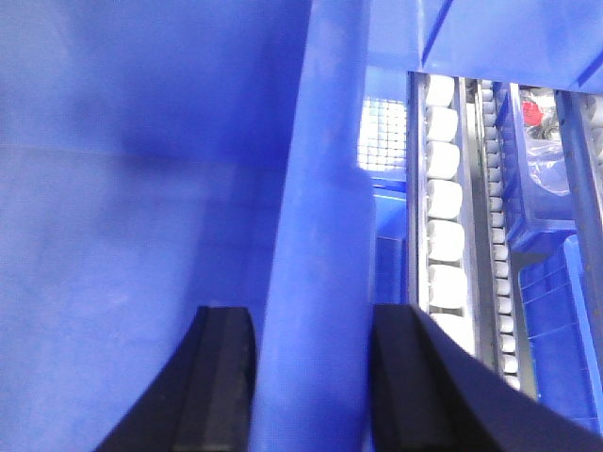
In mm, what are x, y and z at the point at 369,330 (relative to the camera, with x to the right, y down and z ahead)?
(15, 26, 103)

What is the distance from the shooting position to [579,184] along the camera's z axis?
0.412 meters

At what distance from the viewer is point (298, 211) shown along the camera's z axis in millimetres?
115

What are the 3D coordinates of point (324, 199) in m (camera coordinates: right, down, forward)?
(0.006, -0.003, 0.115)

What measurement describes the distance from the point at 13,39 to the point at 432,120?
0.307 meters

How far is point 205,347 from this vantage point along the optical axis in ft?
0.309

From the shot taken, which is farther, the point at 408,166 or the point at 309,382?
the point at 408,166

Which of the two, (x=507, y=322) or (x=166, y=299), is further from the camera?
(x=507, y=322)

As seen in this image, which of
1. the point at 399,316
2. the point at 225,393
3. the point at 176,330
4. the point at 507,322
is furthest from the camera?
the point at 507,322

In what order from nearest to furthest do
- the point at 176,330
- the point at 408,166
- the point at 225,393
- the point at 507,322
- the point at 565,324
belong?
the point at 225,393 → the point at 176,330 → the point at 408,166 → the point at 565,324 → the point at 507,322

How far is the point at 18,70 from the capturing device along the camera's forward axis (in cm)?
24.7

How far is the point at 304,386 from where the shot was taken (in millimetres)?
95

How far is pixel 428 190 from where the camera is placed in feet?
1.235

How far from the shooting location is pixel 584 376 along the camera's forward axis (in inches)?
27.50

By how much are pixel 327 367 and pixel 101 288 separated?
218 mm

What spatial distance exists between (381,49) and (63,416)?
1.138 feet

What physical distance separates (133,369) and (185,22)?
0.184 metres

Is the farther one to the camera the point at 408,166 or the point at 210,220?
the point at 408,166

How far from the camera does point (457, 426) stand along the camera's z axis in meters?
0.074

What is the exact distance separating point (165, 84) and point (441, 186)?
22.9 cm

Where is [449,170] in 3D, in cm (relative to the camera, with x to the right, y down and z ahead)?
(12.2, -3.3, 38.4)

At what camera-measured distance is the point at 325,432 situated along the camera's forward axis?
94 millimetres

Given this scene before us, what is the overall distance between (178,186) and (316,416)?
23.3cm
